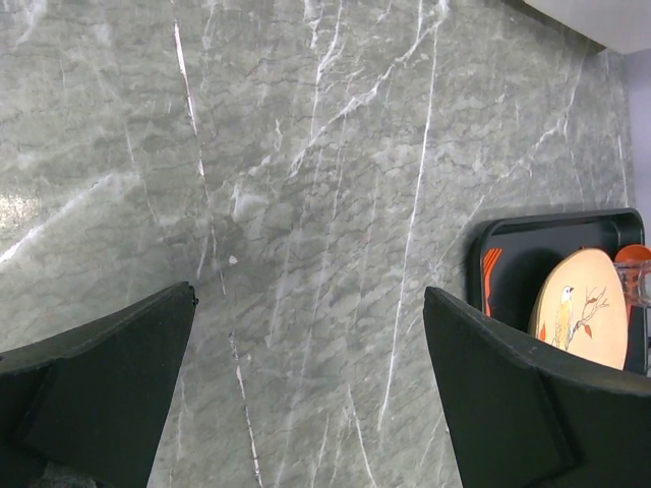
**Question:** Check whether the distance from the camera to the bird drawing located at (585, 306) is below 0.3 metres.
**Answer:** No

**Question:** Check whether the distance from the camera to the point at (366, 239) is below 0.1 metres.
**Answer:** No

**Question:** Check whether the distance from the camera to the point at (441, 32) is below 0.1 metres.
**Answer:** No

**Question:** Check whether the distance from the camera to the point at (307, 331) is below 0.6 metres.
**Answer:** Yes

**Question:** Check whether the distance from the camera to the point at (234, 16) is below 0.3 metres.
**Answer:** Yes

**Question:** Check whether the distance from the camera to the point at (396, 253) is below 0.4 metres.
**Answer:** Yes

